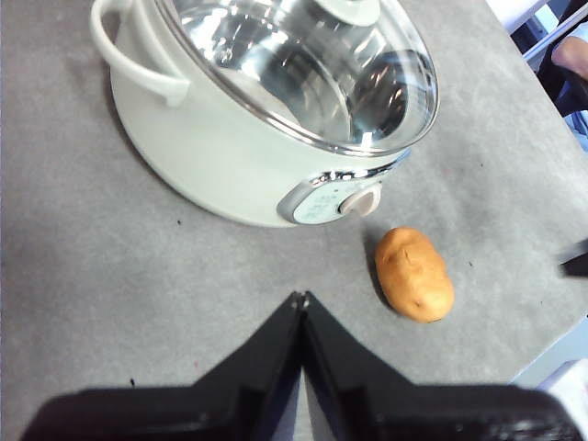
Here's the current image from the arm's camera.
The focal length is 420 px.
Planning a pinch grasp on the golden-brown potato near column 414, row 273: how wide is it in metres?
0.066 meters
From where this photo was taken, how far away is the golden-brown potato near column 414, row 273 in metres?
0.383 meters
How long is the golden-brown potato near column 414, row 273 from one end to the other in metres?
0.095 meters
depth from camera for the sage-green pot near column 230, row 155
I need it in metres.
0.273 meters
